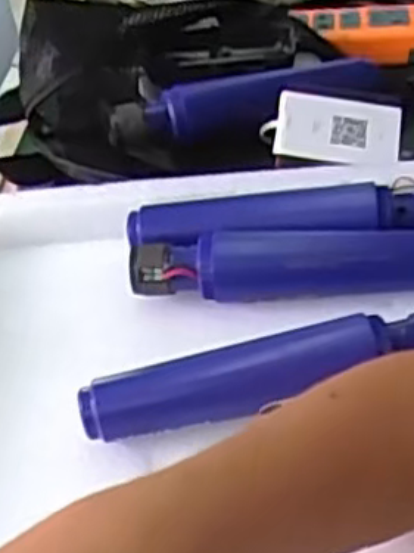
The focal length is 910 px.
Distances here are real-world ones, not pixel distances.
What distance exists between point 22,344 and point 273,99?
0.803 feet

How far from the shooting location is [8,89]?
26.14 inches

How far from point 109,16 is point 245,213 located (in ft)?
0.78

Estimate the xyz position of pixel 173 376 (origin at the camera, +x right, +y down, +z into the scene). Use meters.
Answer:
(-0.016, 0.049, 0.440)

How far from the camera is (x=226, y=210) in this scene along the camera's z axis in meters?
0.54

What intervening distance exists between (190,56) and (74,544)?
1.821ft

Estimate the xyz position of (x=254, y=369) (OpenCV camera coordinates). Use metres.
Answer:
(0.023, 0.045, 0.435)

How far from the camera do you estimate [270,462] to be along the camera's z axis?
0.837 ft

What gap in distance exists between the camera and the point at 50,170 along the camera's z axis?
0.65 m

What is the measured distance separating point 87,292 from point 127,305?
36mm

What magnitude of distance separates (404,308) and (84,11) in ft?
1.08

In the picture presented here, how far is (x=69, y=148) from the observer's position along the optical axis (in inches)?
24.67

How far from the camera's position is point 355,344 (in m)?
0.44

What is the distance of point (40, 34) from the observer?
65.3 centimetres

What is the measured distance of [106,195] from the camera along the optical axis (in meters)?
0.58

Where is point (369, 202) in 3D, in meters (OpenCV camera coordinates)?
(0.094, -0.042, 0.527)

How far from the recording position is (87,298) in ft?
1.78
